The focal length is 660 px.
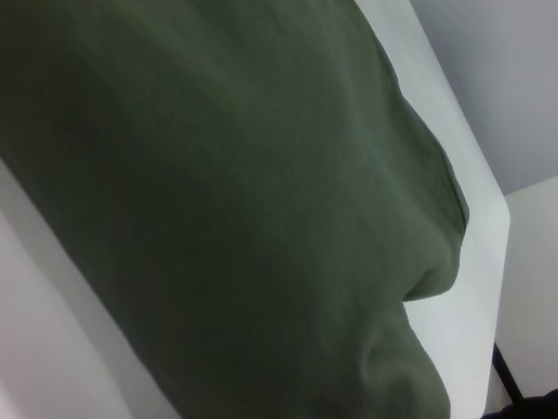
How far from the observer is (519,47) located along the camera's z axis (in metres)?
0.736

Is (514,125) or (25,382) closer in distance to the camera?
(25,382)

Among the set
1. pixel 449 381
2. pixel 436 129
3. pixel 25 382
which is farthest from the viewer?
pixel 436 129

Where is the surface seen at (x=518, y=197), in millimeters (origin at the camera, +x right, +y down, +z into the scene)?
(888, -45, 2504)

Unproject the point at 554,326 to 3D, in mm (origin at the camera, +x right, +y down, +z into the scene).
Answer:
(1063, 452, 2631)

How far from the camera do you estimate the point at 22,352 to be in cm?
15.0

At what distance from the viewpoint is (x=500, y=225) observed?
663 millimetres

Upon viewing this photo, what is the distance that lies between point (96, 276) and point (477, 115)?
2.175ft

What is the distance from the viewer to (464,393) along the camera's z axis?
1.279ft

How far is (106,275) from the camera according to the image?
0.172m

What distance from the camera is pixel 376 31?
0.552m

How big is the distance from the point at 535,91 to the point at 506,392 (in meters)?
2.588

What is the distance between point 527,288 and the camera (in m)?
2.625

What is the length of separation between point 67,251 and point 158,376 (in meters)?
0.043

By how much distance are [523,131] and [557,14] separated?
12.8cm

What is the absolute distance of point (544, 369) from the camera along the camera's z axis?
272.6 centimetres

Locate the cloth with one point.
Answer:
(197,169)

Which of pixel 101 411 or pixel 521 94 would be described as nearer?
pixel 101 411
